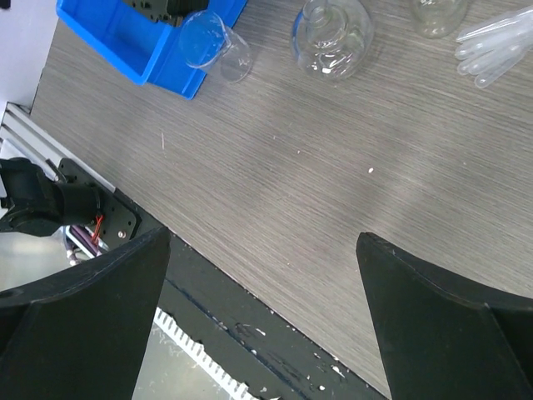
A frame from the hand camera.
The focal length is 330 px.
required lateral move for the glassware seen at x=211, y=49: left
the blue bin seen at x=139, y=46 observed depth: 17.9 inches
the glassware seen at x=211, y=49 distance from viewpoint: 13.8 inches
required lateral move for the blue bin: left
